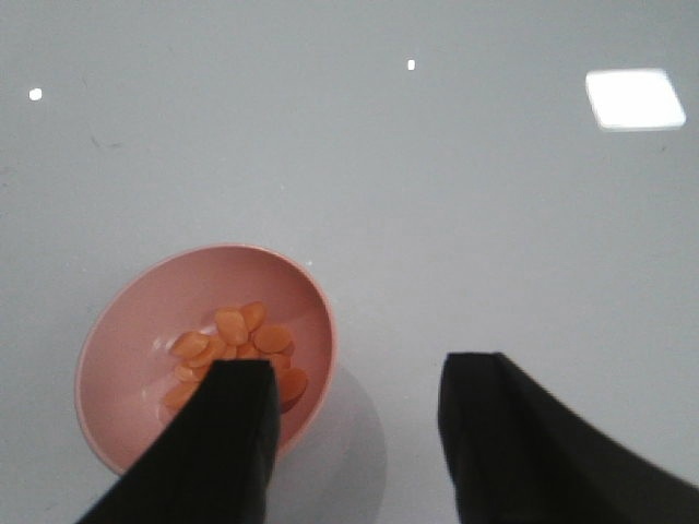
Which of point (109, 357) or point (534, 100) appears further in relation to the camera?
point (534, 100)

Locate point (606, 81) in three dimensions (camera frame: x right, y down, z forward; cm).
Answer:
(21.3, -14.3, 45.6)

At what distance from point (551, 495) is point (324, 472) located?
0.24m

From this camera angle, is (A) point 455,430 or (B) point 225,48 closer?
(A) point 455,430

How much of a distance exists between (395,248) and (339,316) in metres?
0.07

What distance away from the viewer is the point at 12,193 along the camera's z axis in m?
0.44

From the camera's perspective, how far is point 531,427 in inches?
3.26

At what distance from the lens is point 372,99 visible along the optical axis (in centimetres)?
46.8

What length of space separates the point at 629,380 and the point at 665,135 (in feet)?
0.69

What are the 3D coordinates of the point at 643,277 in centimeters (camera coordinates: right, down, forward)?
(18.6, 1.7, 34.7)

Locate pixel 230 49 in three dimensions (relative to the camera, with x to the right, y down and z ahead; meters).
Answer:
(-0.121, -0.197, 0.529)

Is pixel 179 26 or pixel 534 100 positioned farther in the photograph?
pixel 179 26

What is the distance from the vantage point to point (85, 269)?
38.6cm

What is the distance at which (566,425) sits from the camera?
0.08 m

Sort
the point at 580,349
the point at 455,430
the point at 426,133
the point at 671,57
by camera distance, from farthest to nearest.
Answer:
the point at 671,57 → the point at 426,133 → the point at 580,349 → the point at 455,430

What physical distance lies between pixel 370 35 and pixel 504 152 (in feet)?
0.65

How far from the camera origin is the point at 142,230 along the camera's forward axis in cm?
40.2

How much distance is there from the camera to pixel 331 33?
0.53 m

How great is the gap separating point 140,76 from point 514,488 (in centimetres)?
53.4

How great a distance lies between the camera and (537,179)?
400 millimetres

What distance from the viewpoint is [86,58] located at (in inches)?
21.29

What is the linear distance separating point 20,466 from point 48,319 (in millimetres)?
96

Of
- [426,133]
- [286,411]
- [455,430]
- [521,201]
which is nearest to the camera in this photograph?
[455,430]
